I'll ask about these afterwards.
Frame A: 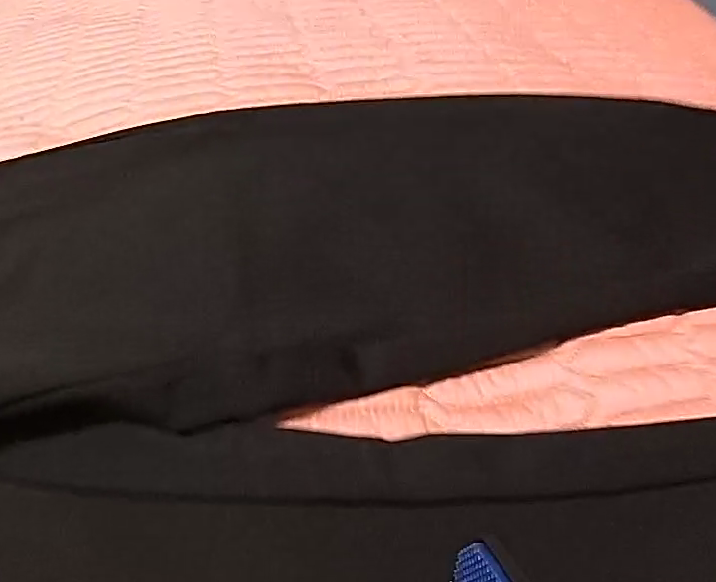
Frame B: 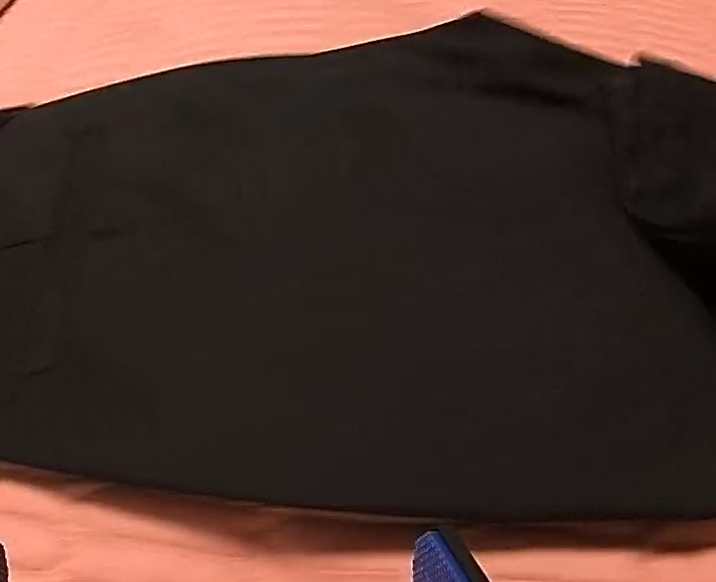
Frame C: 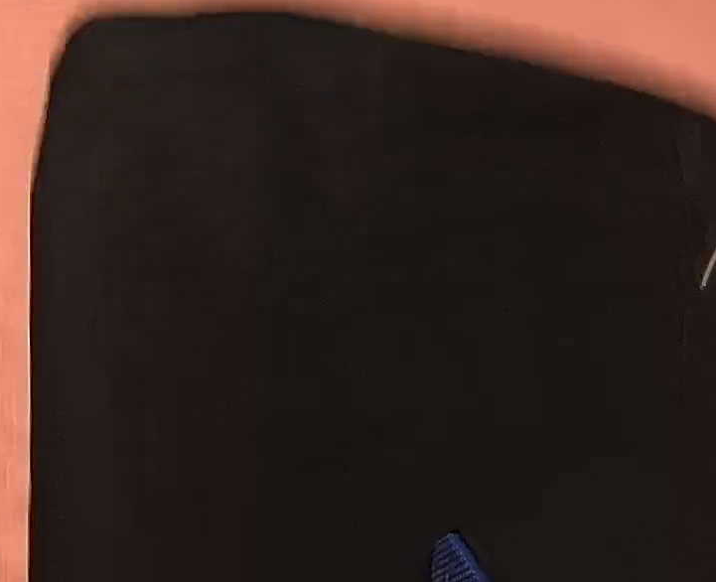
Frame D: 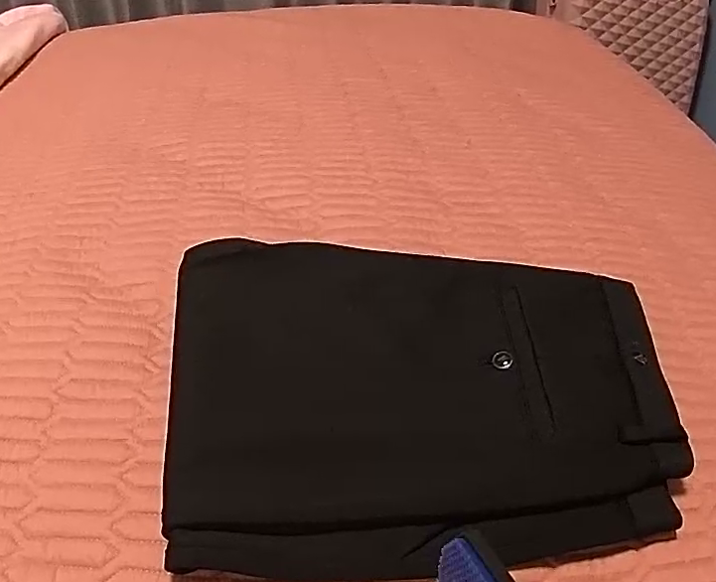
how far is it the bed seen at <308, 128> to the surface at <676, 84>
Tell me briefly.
It comes to 125.9 centimetres.

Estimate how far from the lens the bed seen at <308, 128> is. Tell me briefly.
About 78.3 centimetres.

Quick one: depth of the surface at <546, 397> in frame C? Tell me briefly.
I'd estimate 19.8 centimetres.

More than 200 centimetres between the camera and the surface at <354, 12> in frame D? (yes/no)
no

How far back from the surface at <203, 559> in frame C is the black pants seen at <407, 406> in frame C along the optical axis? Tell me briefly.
4.1 centimetres behind.

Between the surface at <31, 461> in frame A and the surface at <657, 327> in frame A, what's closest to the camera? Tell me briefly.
That would be the surface at <31, 461> in frame A.

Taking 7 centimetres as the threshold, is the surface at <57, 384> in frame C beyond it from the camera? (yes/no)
yes

